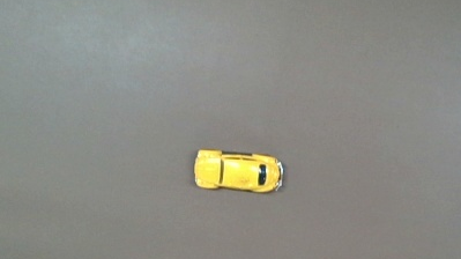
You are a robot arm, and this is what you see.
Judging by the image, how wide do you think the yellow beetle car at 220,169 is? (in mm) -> 43 millimetres.
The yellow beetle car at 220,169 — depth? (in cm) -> 53.7 centimetres.
